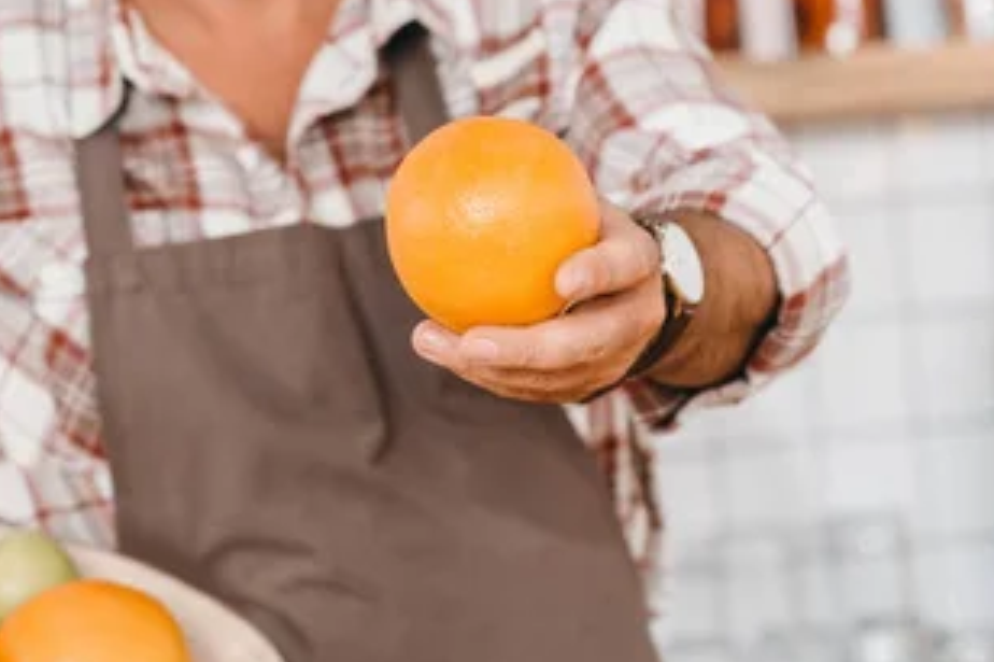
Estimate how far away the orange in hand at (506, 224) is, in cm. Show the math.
Opposite edges: (384, 224), (601, 224)
Physical span ≈ 9.0 cm
Span in the image = 601 − 384 = 217 px
Focal length ≈ 2380 px
Distance from the camera = focal length × physical span ÷ span in the image = 2380 × 9.0 ÷ 217 = 98.7 cm
